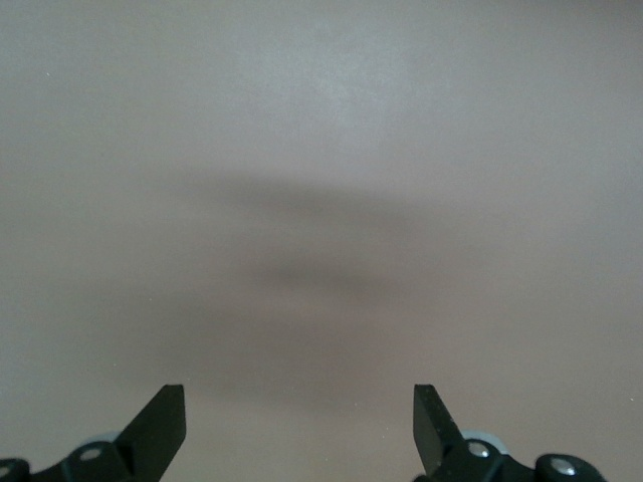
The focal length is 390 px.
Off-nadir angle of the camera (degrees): 15
